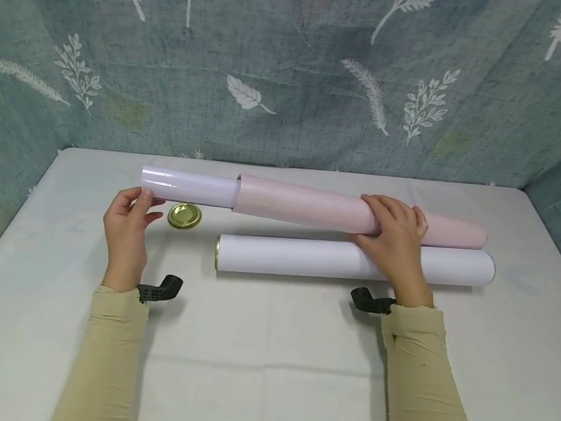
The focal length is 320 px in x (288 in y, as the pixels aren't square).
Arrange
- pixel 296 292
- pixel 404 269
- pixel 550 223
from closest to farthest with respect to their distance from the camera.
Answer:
pixel 404 269
pixel 296 292
pixel 550 223

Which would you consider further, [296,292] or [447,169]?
[447,169]

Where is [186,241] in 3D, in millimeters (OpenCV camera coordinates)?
(-168, 61, 553)

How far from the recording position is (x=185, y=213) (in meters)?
0.574

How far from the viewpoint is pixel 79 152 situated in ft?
2.155

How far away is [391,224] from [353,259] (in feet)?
0.264

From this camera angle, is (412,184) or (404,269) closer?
(404,269)

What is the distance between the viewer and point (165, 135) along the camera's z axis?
64.2 cm

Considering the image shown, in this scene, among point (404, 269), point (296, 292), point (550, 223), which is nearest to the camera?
point (404, 269)

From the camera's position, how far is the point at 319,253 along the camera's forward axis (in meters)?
0.506

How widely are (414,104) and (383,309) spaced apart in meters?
0.403

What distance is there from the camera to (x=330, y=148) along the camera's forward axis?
669 millimetres

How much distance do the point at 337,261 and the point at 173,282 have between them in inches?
9.82

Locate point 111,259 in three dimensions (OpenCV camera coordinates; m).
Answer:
(-0.223, 0.072, 0.401)

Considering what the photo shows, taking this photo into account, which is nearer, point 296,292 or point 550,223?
point 296,292

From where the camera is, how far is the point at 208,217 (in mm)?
583

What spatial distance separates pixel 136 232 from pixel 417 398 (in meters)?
0.408

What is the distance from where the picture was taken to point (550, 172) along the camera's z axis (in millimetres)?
703

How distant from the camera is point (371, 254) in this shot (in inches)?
19.15

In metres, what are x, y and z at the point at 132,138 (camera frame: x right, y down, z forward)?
(-0.312, -0.167, 0.644)

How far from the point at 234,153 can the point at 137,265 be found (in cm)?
34.3

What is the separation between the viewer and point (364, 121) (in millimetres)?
633

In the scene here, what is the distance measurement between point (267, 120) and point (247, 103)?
5.4 centimetres
